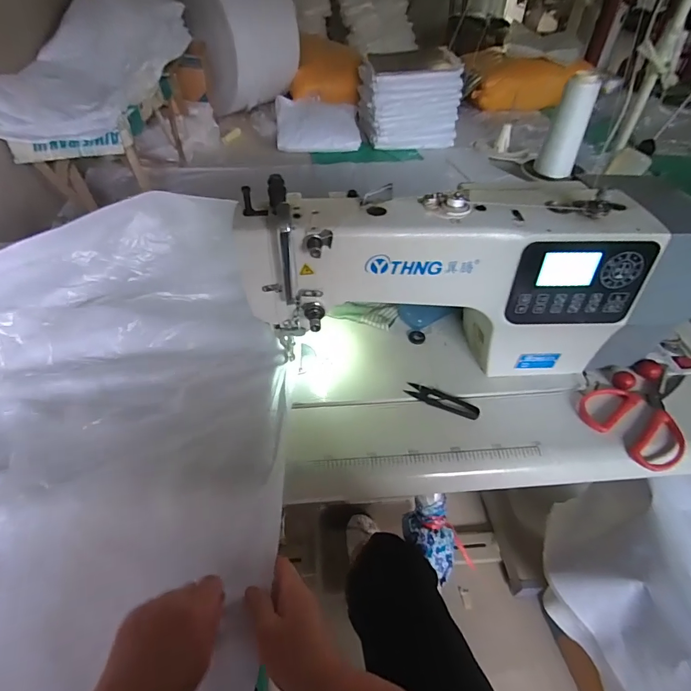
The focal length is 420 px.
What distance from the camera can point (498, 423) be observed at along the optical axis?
53.6 cm

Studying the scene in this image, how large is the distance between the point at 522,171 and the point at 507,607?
1025 mm

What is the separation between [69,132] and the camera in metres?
1.775

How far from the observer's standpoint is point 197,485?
47.3cm

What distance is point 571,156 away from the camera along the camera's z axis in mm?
787

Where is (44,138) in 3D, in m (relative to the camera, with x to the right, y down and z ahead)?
(-1.328, -0.912, 1.844)

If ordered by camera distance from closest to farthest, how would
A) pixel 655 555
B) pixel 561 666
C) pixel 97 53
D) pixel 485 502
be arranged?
1. pixel 655 555
2. pixel 561 666
3. pixel 485 502
4. pixel 97 53

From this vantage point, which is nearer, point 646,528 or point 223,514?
point 223,514

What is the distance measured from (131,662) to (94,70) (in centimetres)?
268.0

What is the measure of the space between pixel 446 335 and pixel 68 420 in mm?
520

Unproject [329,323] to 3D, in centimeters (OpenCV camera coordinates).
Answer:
(-2.5, -3.5, 65.5)

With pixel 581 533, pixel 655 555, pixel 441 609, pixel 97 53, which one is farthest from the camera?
pixel 97 53

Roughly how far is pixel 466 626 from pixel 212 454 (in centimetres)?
91.4

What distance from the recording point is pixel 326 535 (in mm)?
1090

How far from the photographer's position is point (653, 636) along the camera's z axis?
65.0cm

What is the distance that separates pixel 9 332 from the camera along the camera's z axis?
52.8 centimetres

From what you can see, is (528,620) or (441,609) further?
(528,620)

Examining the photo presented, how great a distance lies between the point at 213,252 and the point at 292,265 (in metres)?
0.199

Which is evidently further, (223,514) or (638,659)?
(638,659)

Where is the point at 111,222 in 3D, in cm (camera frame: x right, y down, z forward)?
(-29.7, -15.7, 53.0)

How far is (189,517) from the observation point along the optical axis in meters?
0.457

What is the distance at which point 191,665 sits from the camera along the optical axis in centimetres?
33.6

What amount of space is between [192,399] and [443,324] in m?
0.385
